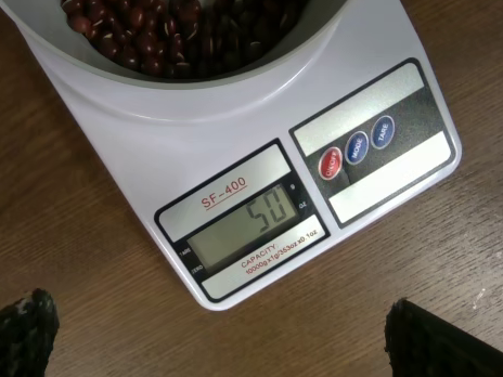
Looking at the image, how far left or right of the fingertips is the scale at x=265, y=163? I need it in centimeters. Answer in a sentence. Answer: It comes to 1.8 centimeters right.
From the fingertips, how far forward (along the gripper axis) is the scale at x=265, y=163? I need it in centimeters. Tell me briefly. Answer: 8.2 centimeters ahead.
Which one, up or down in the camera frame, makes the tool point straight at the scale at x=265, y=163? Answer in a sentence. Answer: Head up to aim at the scale at x=265, y=163.
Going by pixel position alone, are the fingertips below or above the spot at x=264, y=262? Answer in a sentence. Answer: The fingertips appear below the spot at x=264, y=262 in the picture.
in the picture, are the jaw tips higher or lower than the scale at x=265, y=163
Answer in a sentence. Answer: In the picture, the jaw tips appear lower than the scale at x=265, y=163.
